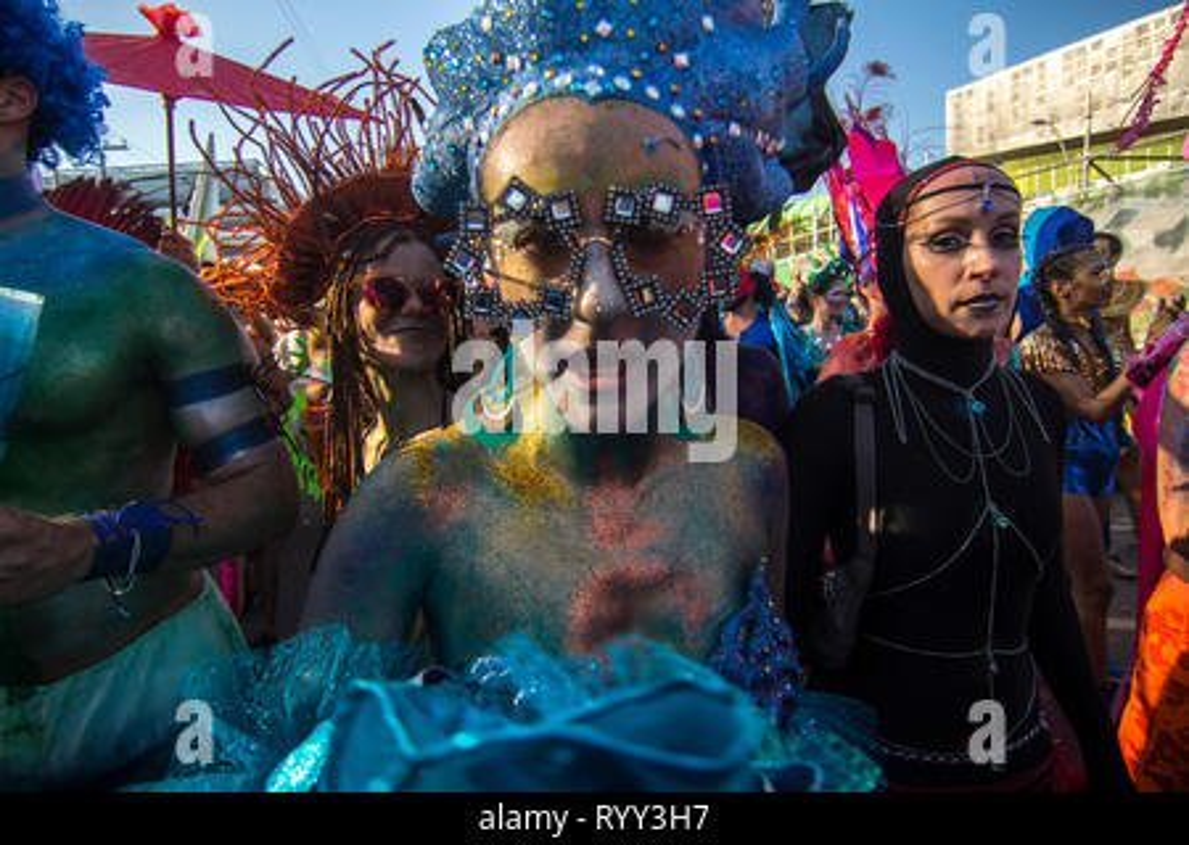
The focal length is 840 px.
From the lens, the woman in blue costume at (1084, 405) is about 214 centimetres away.
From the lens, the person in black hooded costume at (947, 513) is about 108 centimetres away.
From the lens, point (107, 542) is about 84 centimetres away.
